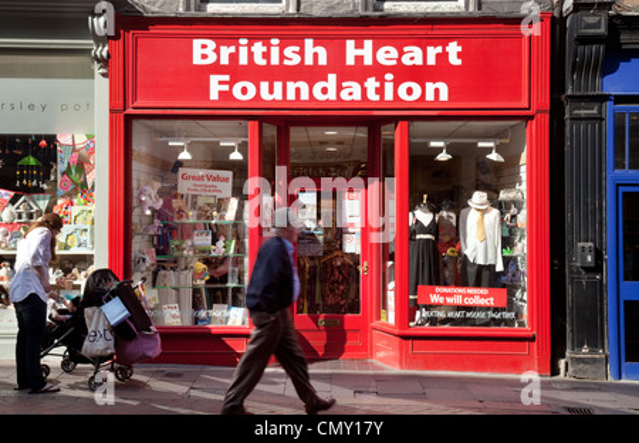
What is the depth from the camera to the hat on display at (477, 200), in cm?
862.5
